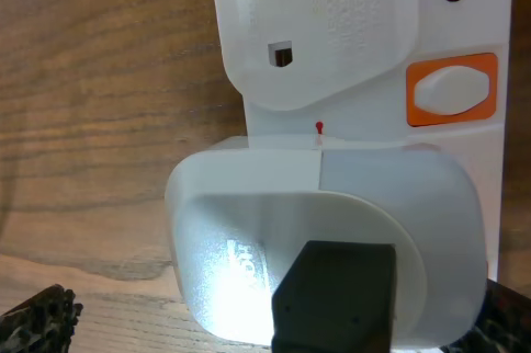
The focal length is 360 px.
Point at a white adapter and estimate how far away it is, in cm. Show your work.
Location: (364, 59)
Edges: (193, 155), (501, 165)
Span in the image = √((501 − 193)² + (165 − 155)²) = 308 px
Actual span ≈ 7.6 cm
Depth = focal length × actual span ÷ span in the image = 360 × 7.6 ÷ 308 = 8.9 cm
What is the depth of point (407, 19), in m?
0.08
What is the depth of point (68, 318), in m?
0.10
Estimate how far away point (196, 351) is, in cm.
16.9
